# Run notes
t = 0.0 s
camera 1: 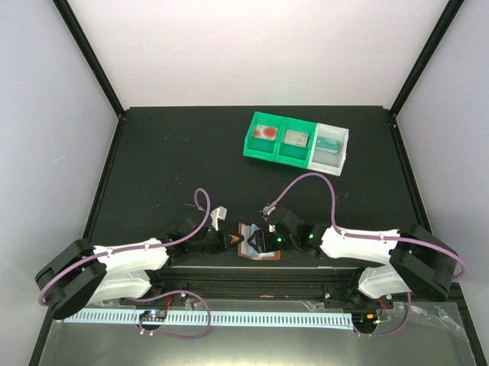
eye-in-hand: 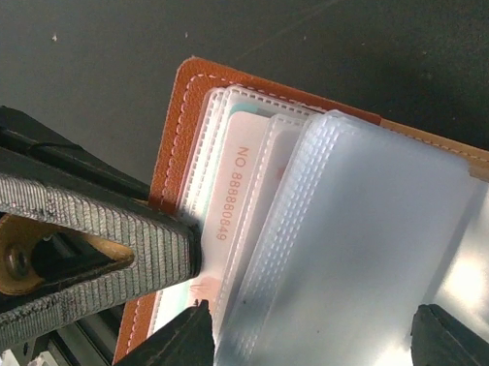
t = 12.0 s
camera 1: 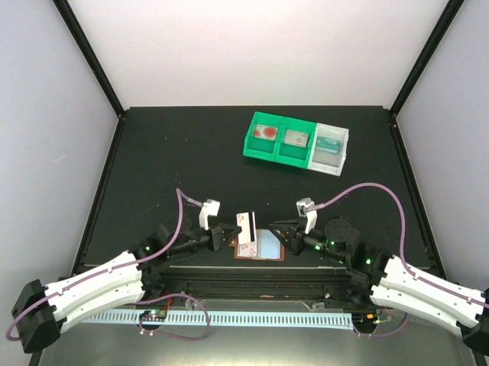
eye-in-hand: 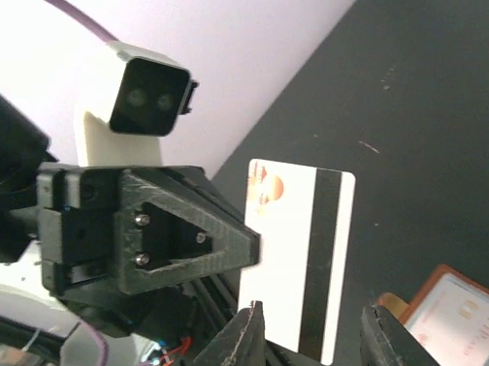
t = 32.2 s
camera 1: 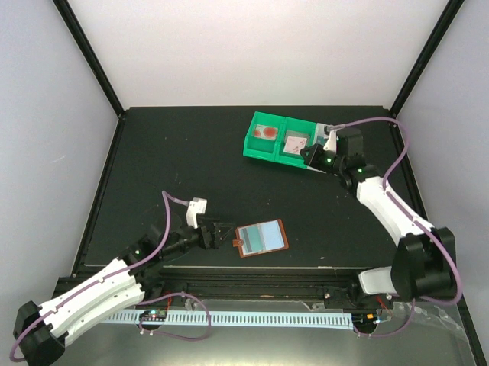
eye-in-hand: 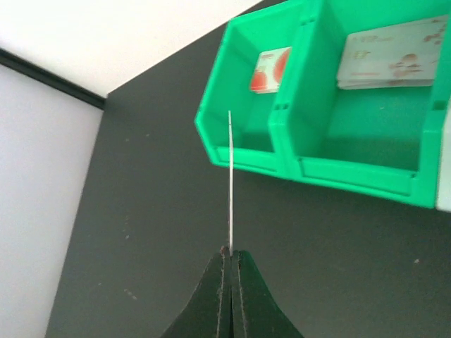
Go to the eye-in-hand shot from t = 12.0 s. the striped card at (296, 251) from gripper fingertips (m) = 0.07
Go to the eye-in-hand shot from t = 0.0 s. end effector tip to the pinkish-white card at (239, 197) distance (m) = 0.04
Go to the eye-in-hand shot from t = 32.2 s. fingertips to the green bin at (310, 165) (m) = 0.18
